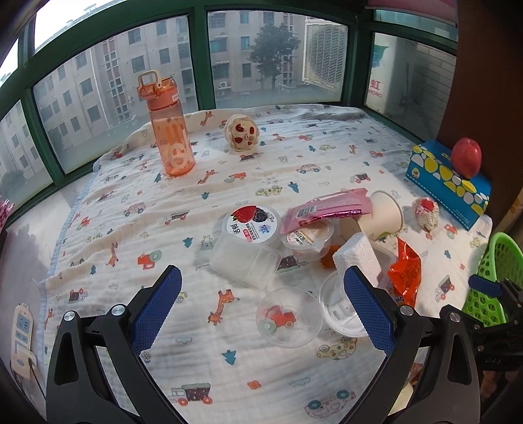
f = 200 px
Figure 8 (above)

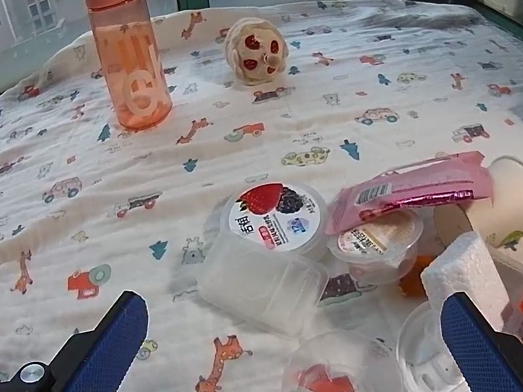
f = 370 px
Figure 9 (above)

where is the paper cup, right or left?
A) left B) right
B) right
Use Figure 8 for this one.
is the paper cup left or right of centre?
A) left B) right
B) right
